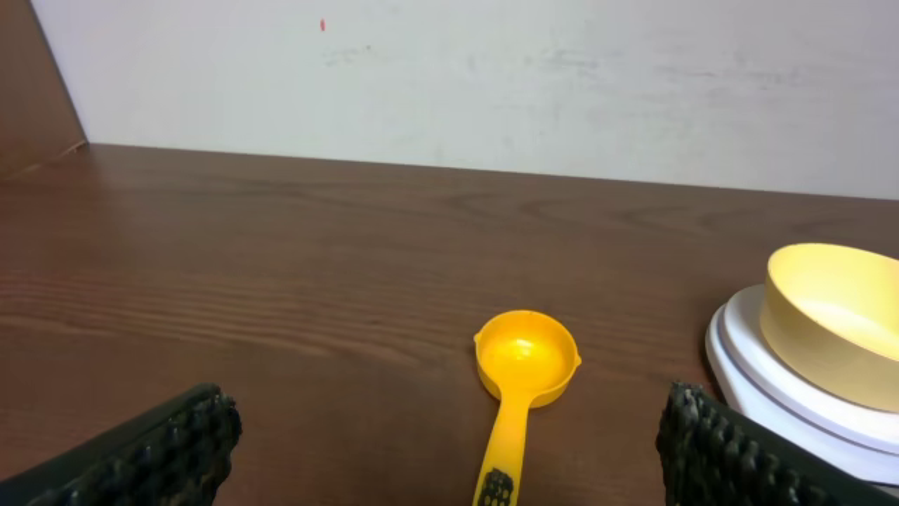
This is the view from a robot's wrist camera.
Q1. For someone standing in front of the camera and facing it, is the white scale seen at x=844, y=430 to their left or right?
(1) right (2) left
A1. (2)

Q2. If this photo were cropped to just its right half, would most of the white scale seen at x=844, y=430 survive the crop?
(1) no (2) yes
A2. (2)

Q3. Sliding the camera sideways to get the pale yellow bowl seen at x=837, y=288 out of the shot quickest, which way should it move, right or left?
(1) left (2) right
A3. (1)

